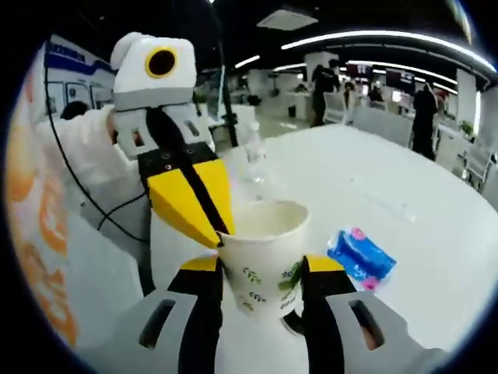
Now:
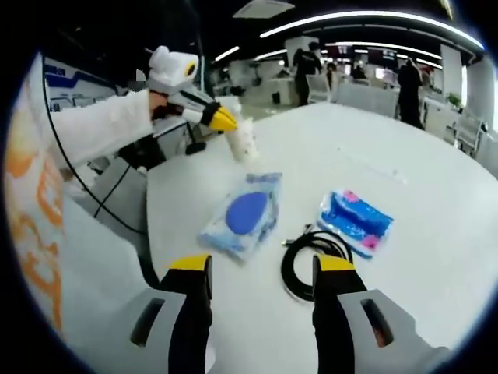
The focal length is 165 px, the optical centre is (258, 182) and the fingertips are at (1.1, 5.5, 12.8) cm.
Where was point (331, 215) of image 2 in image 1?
[336, 252]
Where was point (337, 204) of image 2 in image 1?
[344, 242]
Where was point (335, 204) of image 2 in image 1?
[342, 242]
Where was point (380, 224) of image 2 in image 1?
[383, 267]
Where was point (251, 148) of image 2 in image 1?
[263, 169]
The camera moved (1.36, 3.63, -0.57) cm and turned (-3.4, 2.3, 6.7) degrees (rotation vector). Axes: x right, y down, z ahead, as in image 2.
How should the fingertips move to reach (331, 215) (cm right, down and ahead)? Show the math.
In image 1: (336, 252)
Lens distortion: too large to triangulate
Depth ≈ 27.8 cm
Right of the camera ≈ 13.4 cm
Down from the camera ≈ 6.1 cm
Offset = (right, down, depth) − fingertips = (13.4, 6.1, 27.8) − (1.1, 5.5, 12.8) = (12.3, 0.6, 15.0) cm
Is that point where the fingertips would close? no
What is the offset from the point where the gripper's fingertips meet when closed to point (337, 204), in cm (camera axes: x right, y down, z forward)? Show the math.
In image 1: (344, 242)
Lens distortion: too large to triangulate
Depth ≈ 27.5 cm
Right of the camera ≈ 14.5 cm
Down from the camera ≈ 4.1 cm
Offset = (right, down, depth) − fingertips = (14.5, 4.1, 27.5) − (1.1, 5.5, 12.8) = (13.4, -1.4, 14.7) cm
Is that point where the fingertips would close? no
